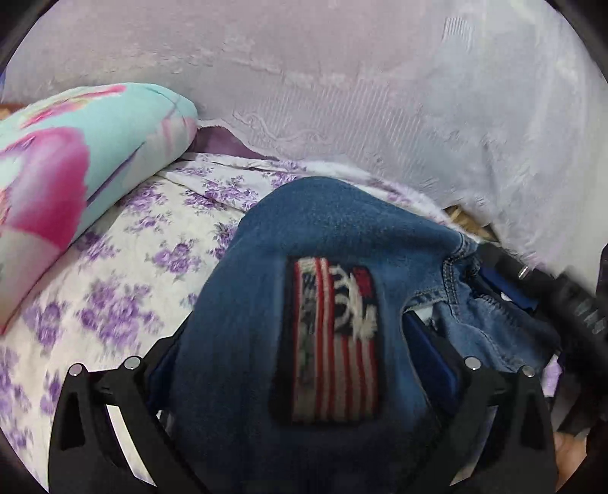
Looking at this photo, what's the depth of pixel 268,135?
35 centimetres.
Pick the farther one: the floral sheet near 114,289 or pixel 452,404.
The floral sheet near 114,289.
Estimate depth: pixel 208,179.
31 centimetres.
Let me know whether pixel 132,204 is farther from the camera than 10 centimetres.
Yes.
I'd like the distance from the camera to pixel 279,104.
31 centimetres.
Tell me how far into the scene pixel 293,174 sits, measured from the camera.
33 centimetres.
